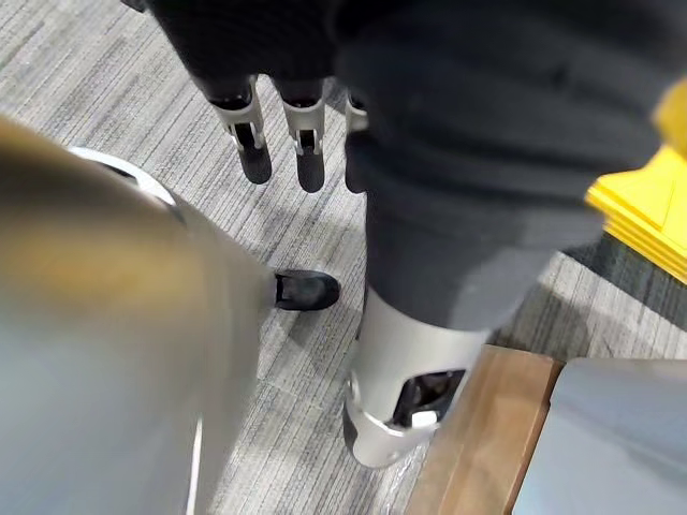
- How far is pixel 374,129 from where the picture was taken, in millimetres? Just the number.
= 68
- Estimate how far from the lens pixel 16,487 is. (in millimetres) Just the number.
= 112
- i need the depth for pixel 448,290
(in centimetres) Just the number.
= 7.3
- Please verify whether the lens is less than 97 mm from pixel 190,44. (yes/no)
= yes
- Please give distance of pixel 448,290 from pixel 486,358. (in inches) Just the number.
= 20.9
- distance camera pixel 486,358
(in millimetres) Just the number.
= 541
